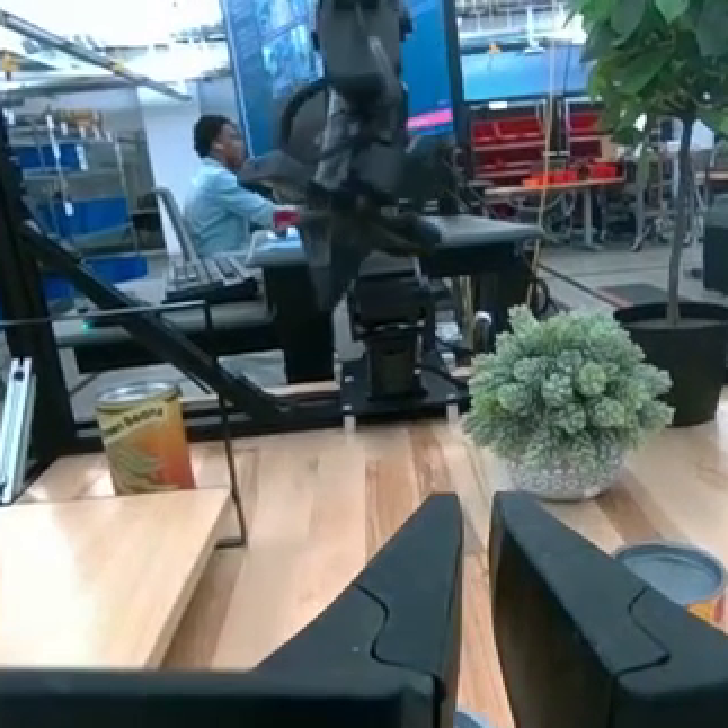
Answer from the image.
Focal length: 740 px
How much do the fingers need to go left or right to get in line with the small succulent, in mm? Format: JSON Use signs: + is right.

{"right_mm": 96}

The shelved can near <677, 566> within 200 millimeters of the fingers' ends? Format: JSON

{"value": false}

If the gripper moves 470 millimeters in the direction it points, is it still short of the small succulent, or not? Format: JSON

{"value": false}

